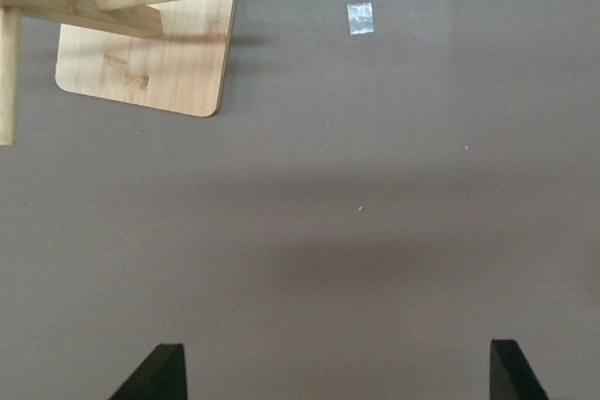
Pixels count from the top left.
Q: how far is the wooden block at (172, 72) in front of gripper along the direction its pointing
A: 36.0 centimeters
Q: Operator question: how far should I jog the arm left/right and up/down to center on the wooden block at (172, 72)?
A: 19.0 centimeters to the left / 11.6 centimeters up
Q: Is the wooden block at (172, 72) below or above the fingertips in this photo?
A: above
